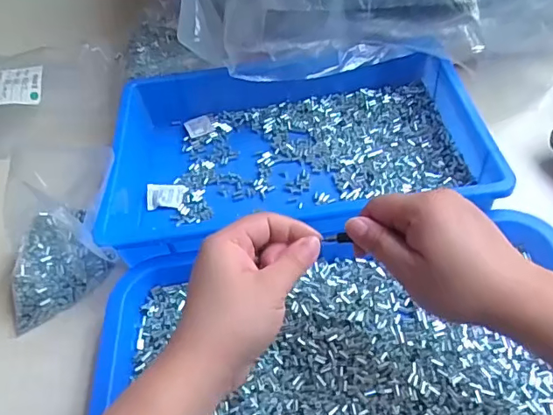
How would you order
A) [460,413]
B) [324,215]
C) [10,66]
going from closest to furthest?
1. [460,413]
2. [324,215]
3. [10,66]

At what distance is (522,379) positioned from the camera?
366mm

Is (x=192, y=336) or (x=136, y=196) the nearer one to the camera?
(x=192, y=336)

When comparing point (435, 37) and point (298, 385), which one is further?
point (435, 37)

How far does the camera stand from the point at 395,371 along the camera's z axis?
378mm

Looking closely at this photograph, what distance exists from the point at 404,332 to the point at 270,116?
0.313 meters

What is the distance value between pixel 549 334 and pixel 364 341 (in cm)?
15.8

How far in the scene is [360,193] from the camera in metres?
0.511

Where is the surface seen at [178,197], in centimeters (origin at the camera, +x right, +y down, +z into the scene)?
(-10.2, -1.1, 53.8)

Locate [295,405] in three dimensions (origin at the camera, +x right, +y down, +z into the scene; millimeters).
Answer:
(14, 143, 367)

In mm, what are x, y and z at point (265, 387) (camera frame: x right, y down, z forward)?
(-8, 136, 385)

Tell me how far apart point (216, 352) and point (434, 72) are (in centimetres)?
44.2

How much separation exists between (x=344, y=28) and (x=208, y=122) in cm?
19.1

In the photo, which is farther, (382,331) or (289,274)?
(382,331)

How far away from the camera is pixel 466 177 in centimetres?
49.2

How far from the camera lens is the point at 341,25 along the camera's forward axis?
558 mm

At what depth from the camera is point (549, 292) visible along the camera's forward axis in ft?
0.887

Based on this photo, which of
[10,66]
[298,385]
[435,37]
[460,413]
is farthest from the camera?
[10,66]

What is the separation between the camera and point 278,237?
331mm

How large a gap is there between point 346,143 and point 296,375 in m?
0.273

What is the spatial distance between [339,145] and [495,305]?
319 millimetres

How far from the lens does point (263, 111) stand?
0.616 m

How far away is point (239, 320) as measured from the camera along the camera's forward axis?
0.928 feet
